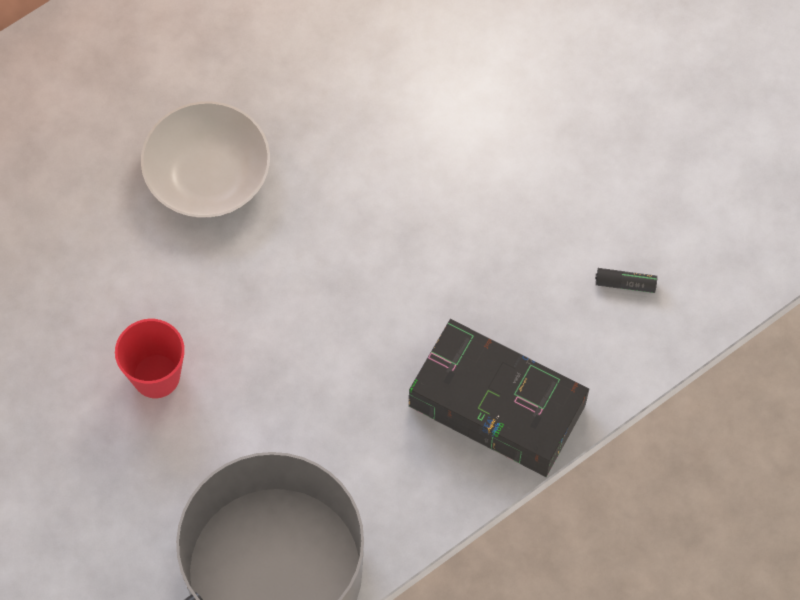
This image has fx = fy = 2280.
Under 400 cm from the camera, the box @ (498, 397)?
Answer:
yes
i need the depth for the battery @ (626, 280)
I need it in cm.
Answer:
Somewhere near 264 cm.
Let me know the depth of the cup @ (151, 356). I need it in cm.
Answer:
Approximately 262 cm.
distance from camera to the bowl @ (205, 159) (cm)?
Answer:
272 cm from the camera.
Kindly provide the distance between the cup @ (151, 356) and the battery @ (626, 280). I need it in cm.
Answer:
It comes to 56 cm.
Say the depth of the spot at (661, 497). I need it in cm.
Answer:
About 353 cm from the camera.
